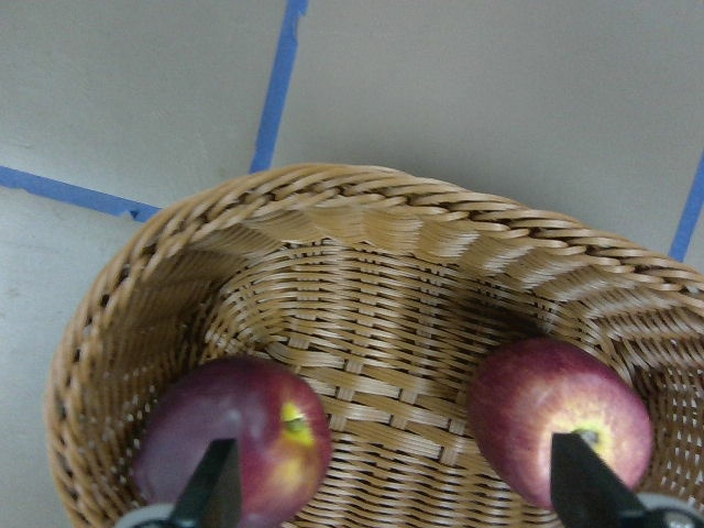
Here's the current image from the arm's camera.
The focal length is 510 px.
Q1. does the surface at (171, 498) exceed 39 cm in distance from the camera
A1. Nope

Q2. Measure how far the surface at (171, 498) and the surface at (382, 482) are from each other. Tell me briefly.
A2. Just about 11.4 cm.

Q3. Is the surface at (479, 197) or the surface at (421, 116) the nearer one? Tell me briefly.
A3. The nearer one is the surface at (479, 197).

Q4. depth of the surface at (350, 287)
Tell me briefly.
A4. Estimated at 26.4 cm.

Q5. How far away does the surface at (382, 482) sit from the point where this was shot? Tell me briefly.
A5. Roughly 27.9 cm from the viewpoint.

